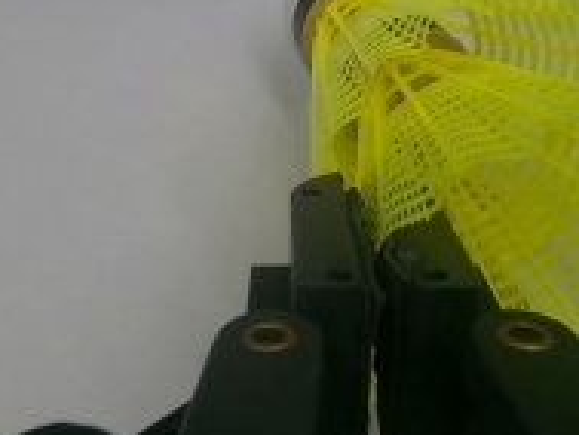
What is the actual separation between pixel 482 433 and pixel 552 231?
0.061m

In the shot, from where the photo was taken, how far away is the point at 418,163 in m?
0.098

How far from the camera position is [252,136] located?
156mm

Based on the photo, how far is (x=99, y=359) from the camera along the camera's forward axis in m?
0.126

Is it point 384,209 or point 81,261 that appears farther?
point 81,261

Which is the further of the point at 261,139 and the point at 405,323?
the point at 261,139

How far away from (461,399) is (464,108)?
1.67 inches

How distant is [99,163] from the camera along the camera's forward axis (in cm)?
15.1

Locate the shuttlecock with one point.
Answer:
(507, 173)

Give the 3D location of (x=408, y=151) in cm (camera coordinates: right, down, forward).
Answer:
(1.8, -1.0, 9.8)

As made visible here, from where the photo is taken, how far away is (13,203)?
145mm

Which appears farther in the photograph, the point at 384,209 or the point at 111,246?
the point at 111,246

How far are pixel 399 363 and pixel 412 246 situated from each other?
15 mm

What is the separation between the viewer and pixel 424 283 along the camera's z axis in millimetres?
77

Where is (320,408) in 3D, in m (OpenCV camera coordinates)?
(0.003, 0.018, 0.064)

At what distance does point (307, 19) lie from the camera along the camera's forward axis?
0.144 meters

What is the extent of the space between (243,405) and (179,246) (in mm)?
81

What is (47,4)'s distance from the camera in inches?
7.09
